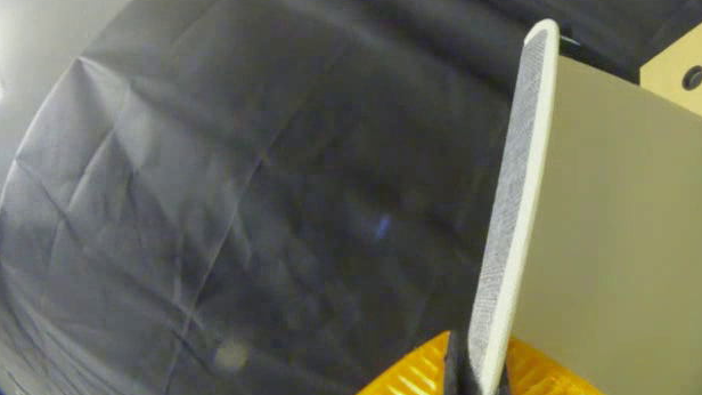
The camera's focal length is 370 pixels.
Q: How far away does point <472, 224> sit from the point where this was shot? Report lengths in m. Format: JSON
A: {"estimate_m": 0.64}
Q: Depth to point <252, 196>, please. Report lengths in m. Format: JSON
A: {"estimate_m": 0.63}
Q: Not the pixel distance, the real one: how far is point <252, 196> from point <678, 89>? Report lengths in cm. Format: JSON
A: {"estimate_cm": 82}
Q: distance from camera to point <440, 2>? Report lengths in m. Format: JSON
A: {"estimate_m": 0.74}
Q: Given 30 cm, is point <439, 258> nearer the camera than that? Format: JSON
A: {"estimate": false}
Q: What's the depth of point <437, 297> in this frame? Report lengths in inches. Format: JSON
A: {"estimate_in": 24}
